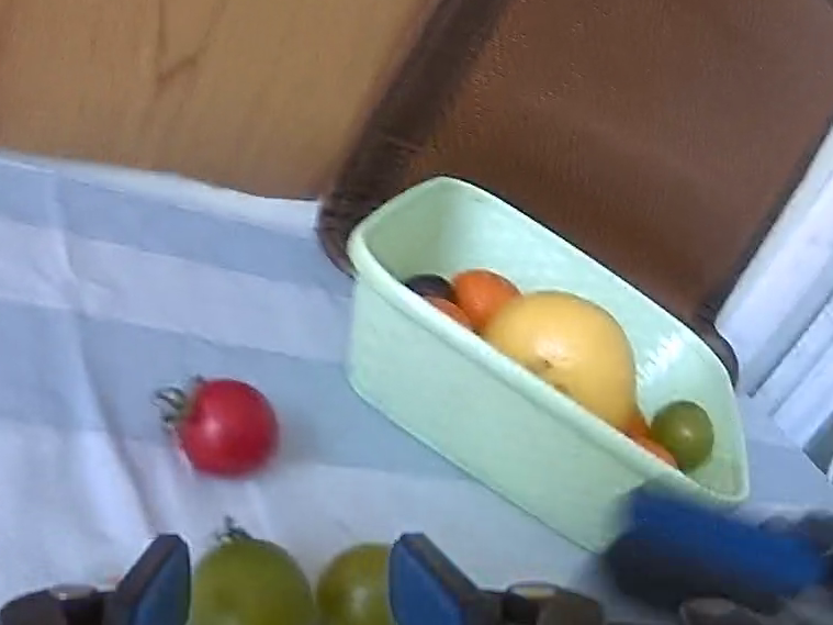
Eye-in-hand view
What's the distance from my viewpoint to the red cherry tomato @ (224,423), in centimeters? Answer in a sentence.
The red cherry tomato @ (224,423) lies at roughly 21.9 centimeters from the camera.
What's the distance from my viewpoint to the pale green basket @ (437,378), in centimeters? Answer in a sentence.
The pale green basket @ (437,378) lies at roughly 27.3 centimeters from the camera.
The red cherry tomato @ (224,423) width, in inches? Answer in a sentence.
The red cherry tomato @ (224,423) is approximately 1.1 inches in width.
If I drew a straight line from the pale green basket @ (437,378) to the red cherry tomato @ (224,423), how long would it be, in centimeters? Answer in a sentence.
In the real scene, the pale green basket @ (437,378) and the red cherry tomato @ (224,423) are separated by 8.6 centimeters, point to point.
